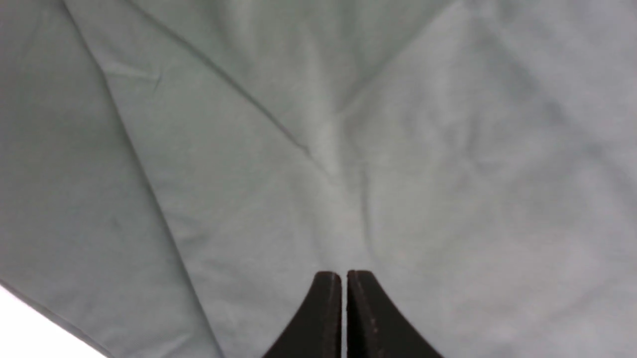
I want to know how far the surface at [26, 305] is from the camera. 21.8cm
Give me the depth of the surface at [240, 72]. 21.4cm
I want to know how far the surface at [142, 117] is from the camera. 21.7cm
Find the real distance, not the image one, between the surface at [572, 85] and the surface at [240, 72]. 15.2cm
Tell me the distance from the viewpoint to the surface at [137, 239]. 21.6cm
what depth is the surface at [449, 121] at 20.8cm
From this vantage point, how far off is the surface at [572, 85]? 20.4cm
the surface at [582, 301] further than 10cm from cam
Yes or no? Yes
